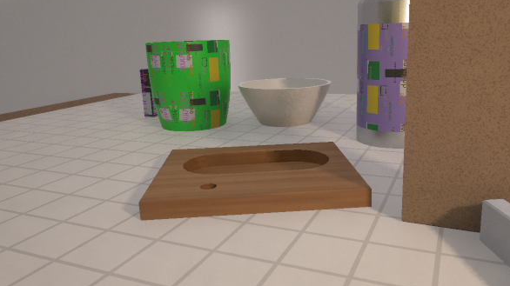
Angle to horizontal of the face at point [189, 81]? 87°
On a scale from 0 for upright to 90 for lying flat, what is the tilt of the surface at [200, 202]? 2°
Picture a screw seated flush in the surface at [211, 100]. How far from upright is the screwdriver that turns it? 83°
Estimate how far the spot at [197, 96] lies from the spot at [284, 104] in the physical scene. 94mm
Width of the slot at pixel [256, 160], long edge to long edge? 52mm
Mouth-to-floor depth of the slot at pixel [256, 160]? 10mm
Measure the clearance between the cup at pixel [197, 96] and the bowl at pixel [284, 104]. 9mm
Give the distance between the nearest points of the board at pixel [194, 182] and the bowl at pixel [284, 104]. 101mm
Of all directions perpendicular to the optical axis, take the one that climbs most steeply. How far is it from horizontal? 76°
